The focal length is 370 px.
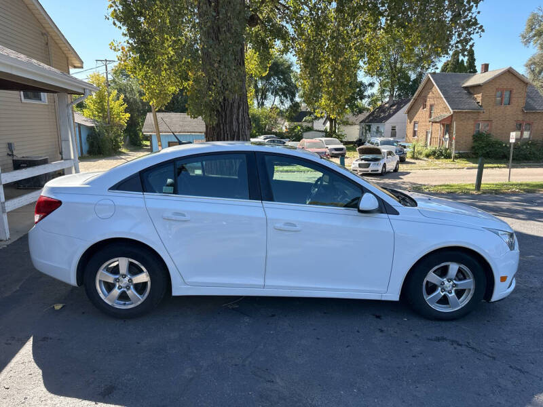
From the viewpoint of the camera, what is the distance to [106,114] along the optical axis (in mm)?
37656

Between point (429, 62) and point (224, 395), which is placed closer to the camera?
point (224, 395)

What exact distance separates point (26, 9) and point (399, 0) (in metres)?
12.3

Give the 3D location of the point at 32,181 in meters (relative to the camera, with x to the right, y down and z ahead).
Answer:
(-7.35, -0.68, 11.49)

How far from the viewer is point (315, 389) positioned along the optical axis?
2686mm

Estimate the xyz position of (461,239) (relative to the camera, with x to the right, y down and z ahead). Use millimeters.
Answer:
(1773, 333, 3498)

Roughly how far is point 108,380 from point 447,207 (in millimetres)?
3503

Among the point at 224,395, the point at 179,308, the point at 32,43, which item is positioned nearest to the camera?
the point at 224,395

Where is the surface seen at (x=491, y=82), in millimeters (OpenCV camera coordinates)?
(18544, -10201, 31516)

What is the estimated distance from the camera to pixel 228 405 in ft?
8.21

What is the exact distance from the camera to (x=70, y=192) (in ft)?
11.6

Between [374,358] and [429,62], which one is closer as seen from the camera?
[374,358]

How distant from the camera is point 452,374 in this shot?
2.89 m

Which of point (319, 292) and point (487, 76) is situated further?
point (487, 76)

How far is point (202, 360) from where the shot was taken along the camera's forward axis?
3016mm

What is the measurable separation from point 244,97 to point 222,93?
2.18ft

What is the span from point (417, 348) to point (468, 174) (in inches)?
797

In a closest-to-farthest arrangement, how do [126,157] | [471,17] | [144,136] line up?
1. [471,17]
2. [126,157]
3. [144,136]

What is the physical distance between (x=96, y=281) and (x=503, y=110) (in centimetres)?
3681

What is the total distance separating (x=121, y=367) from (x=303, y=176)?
230cm

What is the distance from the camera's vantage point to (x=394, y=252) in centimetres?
350

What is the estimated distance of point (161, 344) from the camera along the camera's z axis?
127 inches

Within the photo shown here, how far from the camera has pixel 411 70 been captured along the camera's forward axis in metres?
54.4
